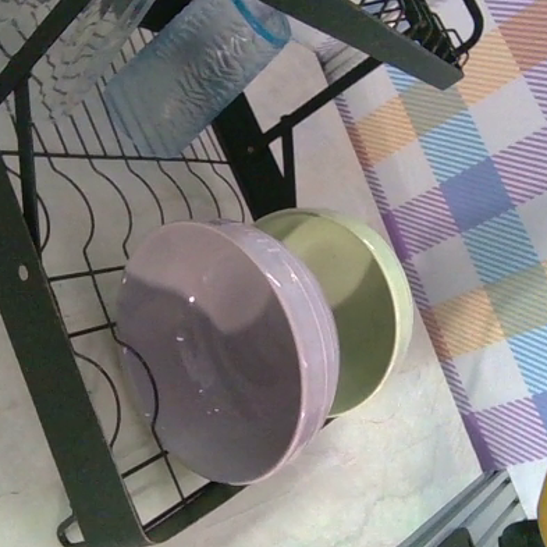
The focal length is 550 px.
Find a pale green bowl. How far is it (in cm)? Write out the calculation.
Pixel: (370, 298)
Edge pixels: (313, 209), (382, 385)
Span in pixels = √((382 - 313)² + (385 - 209)²) = 189 px
Actual span ≈ 12.6 cm
Distance from the camera = focal length × actual span / span in pixels = 550 × 12.6 / 189 = 36.7 cm
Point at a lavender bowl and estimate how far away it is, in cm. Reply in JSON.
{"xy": [226, 354], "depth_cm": 37.8}
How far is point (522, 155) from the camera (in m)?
0.800
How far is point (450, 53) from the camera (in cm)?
35.9
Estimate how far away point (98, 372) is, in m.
0.363
